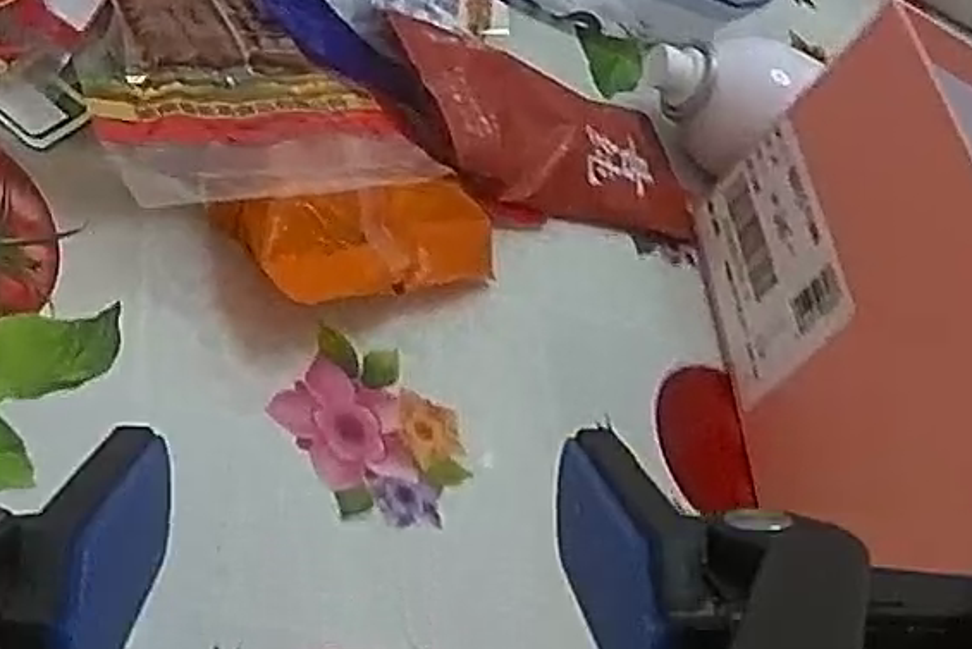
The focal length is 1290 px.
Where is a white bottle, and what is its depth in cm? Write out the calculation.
Location: (728, 92)
Endpoints: (670, 127), (761, 37)
Size in the image = √((761 − 670)² + (127 − 37)²) = 128 px
Actual size ≈ 5.0 cm
Distance from the camera = focal length × actual size ÷ size in the image = 1290 × 5.0 ÷ 128 = 50.4 cm
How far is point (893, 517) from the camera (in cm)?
33.1
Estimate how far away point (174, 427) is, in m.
0.299
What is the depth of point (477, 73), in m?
0.413
